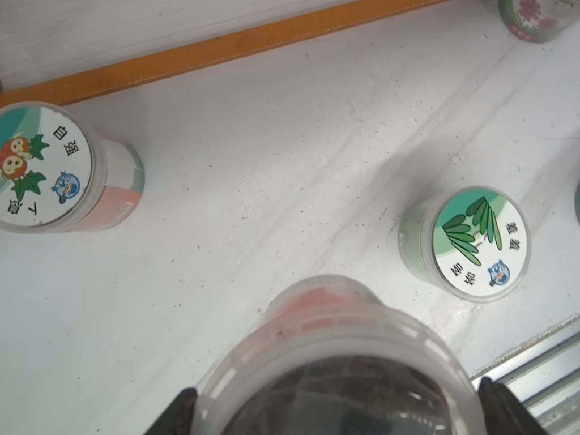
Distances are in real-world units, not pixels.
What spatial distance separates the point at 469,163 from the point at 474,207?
10.1cm

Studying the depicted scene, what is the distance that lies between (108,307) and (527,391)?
393 mm

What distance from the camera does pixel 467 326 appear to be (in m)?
0.358

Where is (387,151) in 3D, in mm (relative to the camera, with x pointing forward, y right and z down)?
(357, 96, -60)

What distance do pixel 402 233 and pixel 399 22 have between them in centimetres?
19.5

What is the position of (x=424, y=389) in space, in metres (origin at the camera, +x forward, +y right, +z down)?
(0.077, 0.028, 0.032)

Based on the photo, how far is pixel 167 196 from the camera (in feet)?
1.166

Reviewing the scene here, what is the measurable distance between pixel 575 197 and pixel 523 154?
2.74 inches

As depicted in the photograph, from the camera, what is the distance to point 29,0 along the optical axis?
1.154ft

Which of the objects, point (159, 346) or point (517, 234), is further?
point (159, 346)

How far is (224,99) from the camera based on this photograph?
35.5 centimetres

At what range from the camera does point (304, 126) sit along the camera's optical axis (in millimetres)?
356

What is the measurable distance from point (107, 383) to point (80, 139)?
199mm

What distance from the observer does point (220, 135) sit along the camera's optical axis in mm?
355

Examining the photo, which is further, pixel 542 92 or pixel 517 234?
pixel 542 92

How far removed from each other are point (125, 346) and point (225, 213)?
0.439 ft

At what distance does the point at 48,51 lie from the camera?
0.352 meters

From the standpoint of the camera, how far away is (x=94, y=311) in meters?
0.355

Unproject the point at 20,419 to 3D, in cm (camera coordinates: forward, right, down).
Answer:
(35.6, -21.6, 15.2)

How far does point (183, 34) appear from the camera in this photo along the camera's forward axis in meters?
0.353

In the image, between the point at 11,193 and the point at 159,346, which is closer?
the point at 11,193
